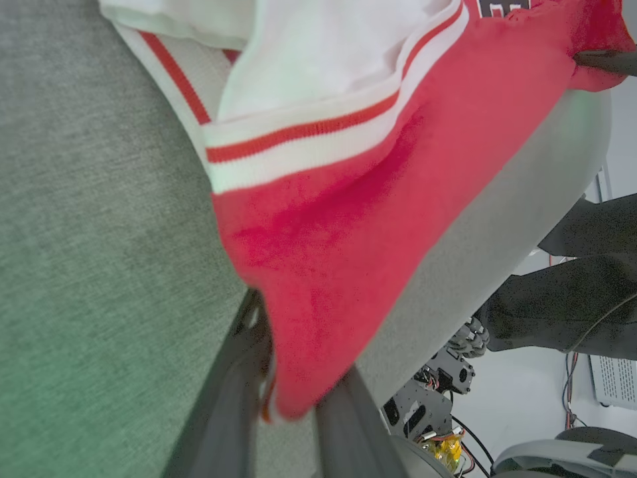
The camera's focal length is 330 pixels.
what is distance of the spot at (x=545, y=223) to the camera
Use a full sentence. Along the camera's viewing axis, the spot at (x=545, y=223) is 27.4 centimetres out.
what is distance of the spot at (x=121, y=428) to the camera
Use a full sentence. Along the camera's viewing axis, the spot at (x=121, y=428) is 10.6 centimetres out.
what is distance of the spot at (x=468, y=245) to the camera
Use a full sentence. Along the camera's viewing axis, the spot at (x=468, y=245) is 21.0 centimetres out.
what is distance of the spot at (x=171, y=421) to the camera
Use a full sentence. Along the camera's viewing axis, the spot at (x=171, y=421) is 11.6 centimetres out.
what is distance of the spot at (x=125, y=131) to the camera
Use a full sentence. Along the camera's viewing axis, the spot at (x=125, y=131) is 10.0 centimetres out.
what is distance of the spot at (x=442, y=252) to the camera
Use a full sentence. Along the camera's viewing axis, the spot at (x=442, y=252) is 19.6 centimetres out.
